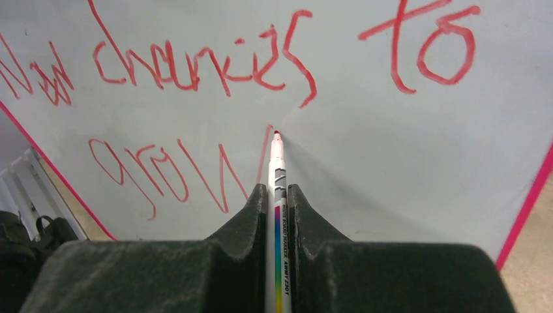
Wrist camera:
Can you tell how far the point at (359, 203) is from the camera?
0.216m
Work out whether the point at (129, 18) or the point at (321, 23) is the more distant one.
the point at (129, 18)
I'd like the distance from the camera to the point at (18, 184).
0.491m
